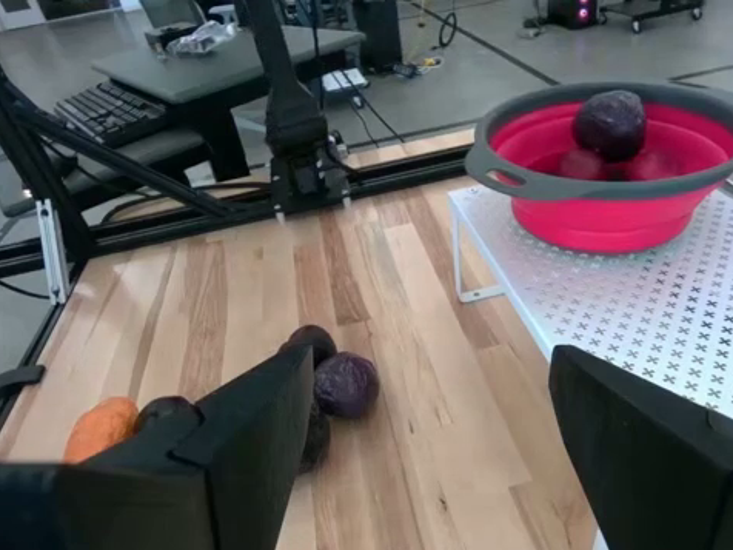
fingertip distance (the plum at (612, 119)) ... 37.7 centimeters
